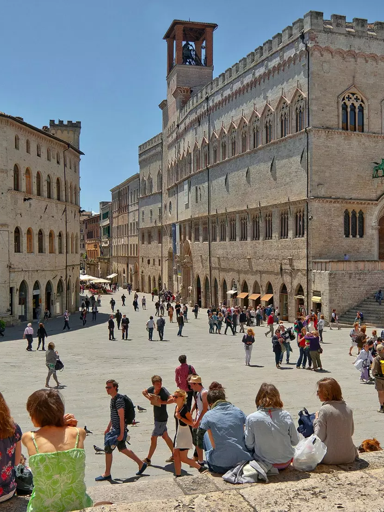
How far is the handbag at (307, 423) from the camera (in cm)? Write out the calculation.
Opposite edges: (306, 408), (304, 437)
Real span ~ 37.7 cm
Span in pixels = sqrt((306 - 304)**2 + (437 - 408)**2) = 29 px
Focal length ~ 610 px
Depth = focal length * real span / span in pixels = 610 * 37.7 / 29 = 793.0 cm
